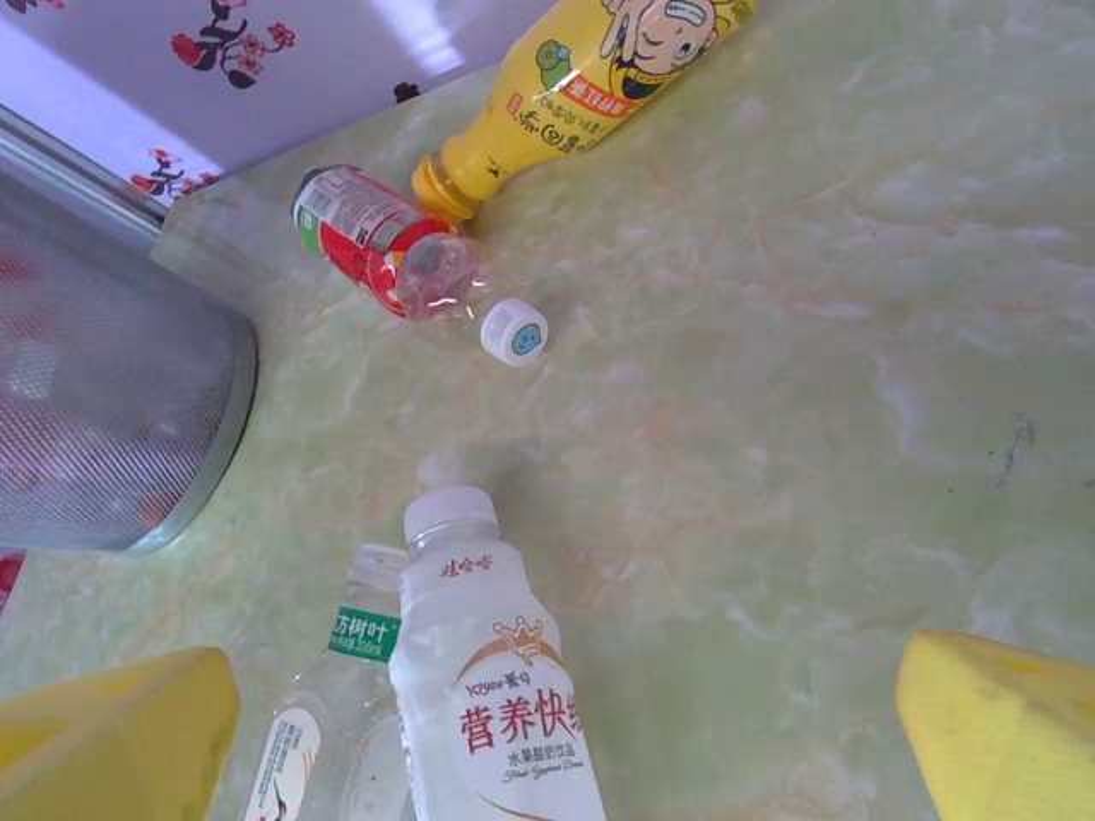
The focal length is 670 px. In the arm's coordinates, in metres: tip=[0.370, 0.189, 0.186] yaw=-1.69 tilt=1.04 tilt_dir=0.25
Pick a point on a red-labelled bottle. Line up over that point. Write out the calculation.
Red-labelled bottle: pixel (378, 240)
Going straight down, the gripper lands at: (837, 723)
Gap right in the image ≈ -0.172 m
Gap up in the image ≈ 0.244 m
Image right, in the arm's axes = (cos(yaw), sin(yaw)) = (cos(-1.69), sin(-1.69)) = (-0.119, -0.993)
Image up, in the arm's axes = (-sin(yaw), cos(yaw)) = (0.993, -0.119)
Move = gap right × image right + gap up × image up = -0.172 × (-0.119, -0.993) + 0.244 × (0.993, -0.119) = (0.263, 0.142) m
Target = tip + move = (0.370, 0.189) + (0.263, 0.142) = (0.633, 0.331) m
Distance to move = √(0.263² + 0.142²) = 0.299 m
Lined up before moving (within 0.02 m)? 0.299 ≥ 0.02, so no
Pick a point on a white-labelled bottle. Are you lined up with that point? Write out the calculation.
White-labelled bottle: pixel (498, 702)
Going straight down, the gripper lands at: (837, 723)
Gap right in the image ≈ -0.095 m
Gap up in the image ≈ 0.009 m
Image right, in the arm's axes = (cos(yaw), sin(yaw)) = (cos(-1.69), sin(-1.69)) = (-0.119, -0.993)
Image up, in the arm's axes = (-sin(yaw), cos(yaw)) = (0.993, -0.119)
Move = gap right × image right + gap up × image up = -0.095 × (-0.119, -0.993) + 0.009 × (0.993, -0.119) = (0.020, 0.093) m
Target = tip + move = (0.370, 0.189) + (0.020, 0.093) = (0.390, 0.282) m
Distance to move = √(0.020² + 0.093²) = 0.095 m
Lined up (within 0.02 m)? 0.095 ≥ 0.02, so no
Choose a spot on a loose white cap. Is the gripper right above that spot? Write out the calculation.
Loose white cap: pixel (515, 330)
Going straight down, the gripper lands at: (837, 723)
Gap right in the image ≈ -0.102 m
Gap up in the image ≈ 0.174 m
Image right, in the arm's axes = (cos(yaw), sin(yaw)) = (cos(-1.69), sin(-1.69)) = (-0.119, -0.993)
Image up, in the arm's axes = (-sin(yaw), cos(yaw)) = (0.993, -0.119)
Move = gap right × image right + gap up × image up = -0.102 × (-0.119, -0.993) + 0.174 × (0.993, -0.119) = (0.185, 0.081) m
Target = tip + move = (0.370, 0.189) + (0.185, 0.081) = (0.555, 0.270) m
Distance to move = √(0.185² + 0.081²) = 0.202 m
Lined up (within 0.02 m)? 0.202 ≥ 0.02, so no
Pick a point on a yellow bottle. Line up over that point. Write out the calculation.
Yellow bottle: pixel (582, 88)
Going straight down, the gripper lands at: (837, 723)
Gap right in the image ≈ -0.048 m
Gap up in the image ≈ 0.290 m
Image right, in the arm's axes = (cos(yaw), sin(yaw)) = (cos(-1.69), sin(-1.69)) = (-0.119, -0.993)
Image up, in the arm's axes = (-sin(yaw), cos(yaw)) = (0.993, -0.119)
Move = gap right × image right + gap up × image up = -0.048 × (-0.119, -0.993) + 0.290 × (0.993, -0.119) = (0.294, 0.013) m
Target = tip + move = (0.370, 0.189) + (0.294, 0.013) = (0.664, 0.202) m
Distance to move = √(0.294² + 0.013²) = 0.294 m
Lined up before moving (within 0.02 m)? 0.294 ≥ 0.02, so no
